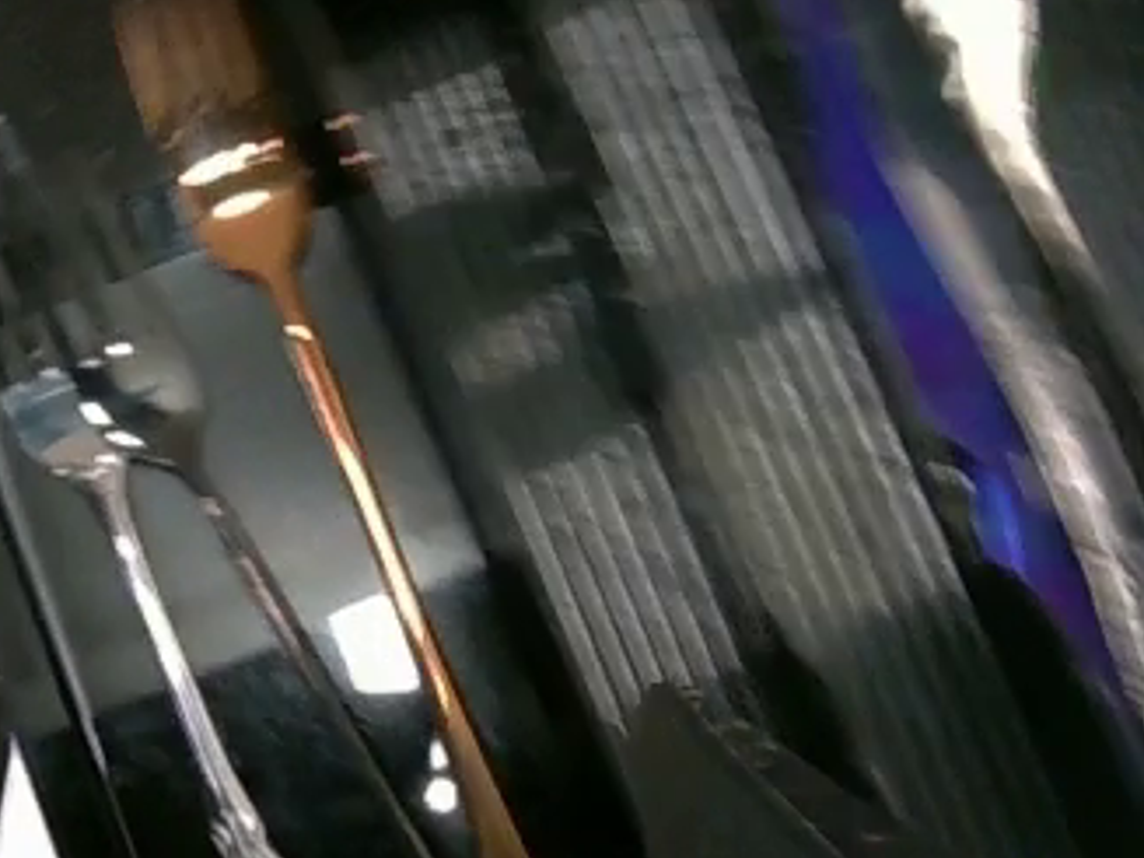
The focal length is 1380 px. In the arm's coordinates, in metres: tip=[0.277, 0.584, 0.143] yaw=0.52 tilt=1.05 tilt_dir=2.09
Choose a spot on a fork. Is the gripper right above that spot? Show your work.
Fork: at (15, 250)
Where the gripper would land: (342, 749)
Offset right in the image ≈ -0.067 m
Offset up in the image ≈ 0.097 m
Image right, in the arm's axes = (cos(yaw), sin(yaw)) = (cos(0.52), sin(0.52)) = (0.868, 0.497)
Image up, in the arm's axes = (-sin(yaw), cos(yaw)) = (-0.497, 0.868)
Move = offset right · image right + offset up · image up = -0.067 · (0.868, 0.497) + 0.097 · (-0.497, 0.868) = (-0.106, 0.051) m
Target = tip + move = (0.277, 0.584) + (-0.106, 0.051) = (0.171, 0.635) m
Length of the move = √((-0.106)² + 0.051²) = 0.118 m
Lined up (within 0.02 m)? 0.118 ≥ 0.02, so no
